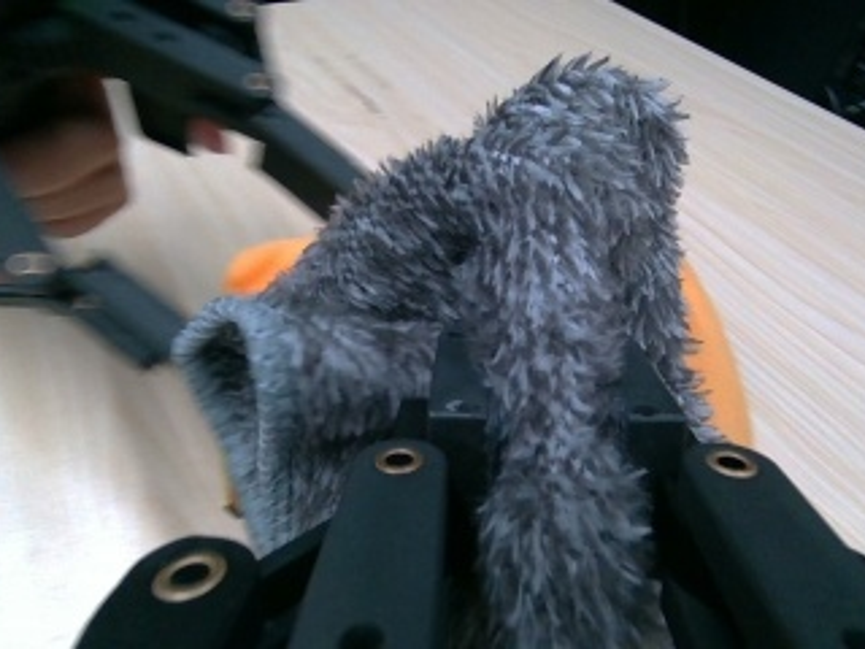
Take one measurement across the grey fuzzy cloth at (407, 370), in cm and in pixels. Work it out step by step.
True size: about 8.8 cm
Edge pixels: (196, 390), (689, 344)
Size in pixels = sqrt((689 - 196)^2 + (390 - 344)^2) = 495 px
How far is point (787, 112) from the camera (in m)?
0.46
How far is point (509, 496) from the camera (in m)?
0.07
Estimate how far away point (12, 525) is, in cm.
17.8
